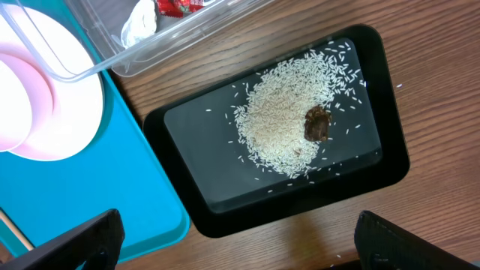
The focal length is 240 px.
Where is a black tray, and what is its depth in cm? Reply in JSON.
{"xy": [232, 202], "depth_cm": 35.1}
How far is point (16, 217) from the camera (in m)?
0.380
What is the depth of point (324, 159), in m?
0.320
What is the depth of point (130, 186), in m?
0.351
